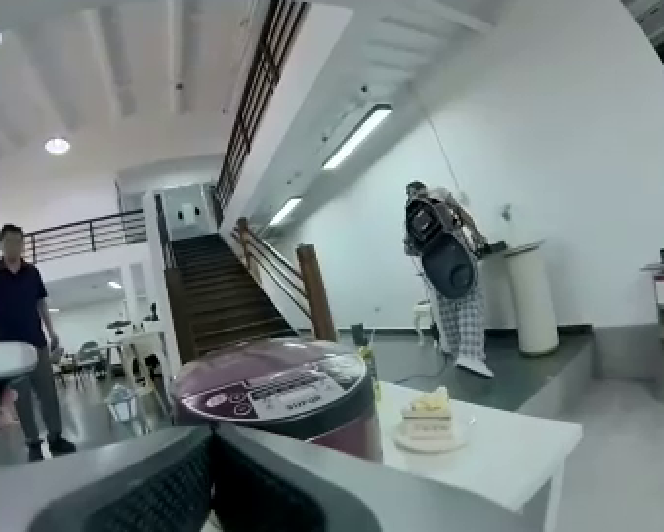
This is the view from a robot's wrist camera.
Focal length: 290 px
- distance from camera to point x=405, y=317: 389.7 cm.
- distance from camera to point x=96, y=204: 561.6 cm.
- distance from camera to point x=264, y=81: 318.9 cm.
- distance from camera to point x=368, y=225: 416.5 cm.
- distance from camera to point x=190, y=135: 685.6 cm.
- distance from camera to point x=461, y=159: 277.9 cm.
